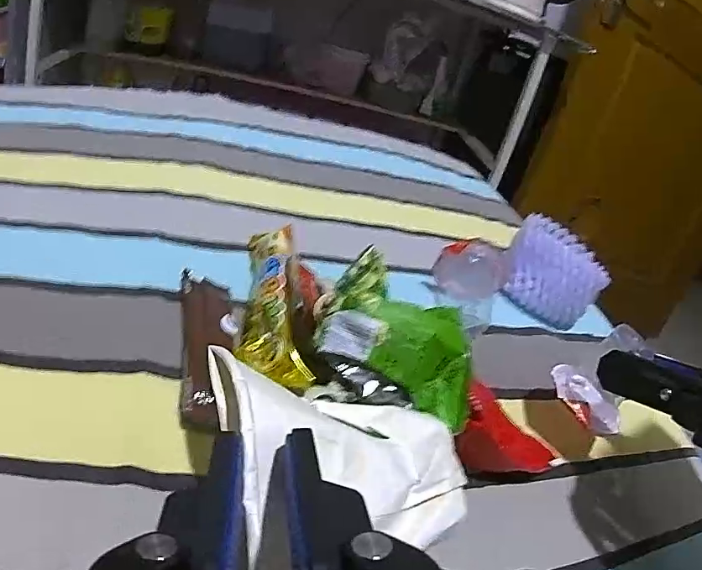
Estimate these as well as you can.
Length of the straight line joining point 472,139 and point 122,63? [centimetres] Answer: 90.1 cm
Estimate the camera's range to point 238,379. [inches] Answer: 5.1 in
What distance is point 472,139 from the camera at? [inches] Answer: 48.1 in
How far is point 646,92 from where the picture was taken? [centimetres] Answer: 107.3 cm
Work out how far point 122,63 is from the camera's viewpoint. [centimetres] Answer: 113.9 cm
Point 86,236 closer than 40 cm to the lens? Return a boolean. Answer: true
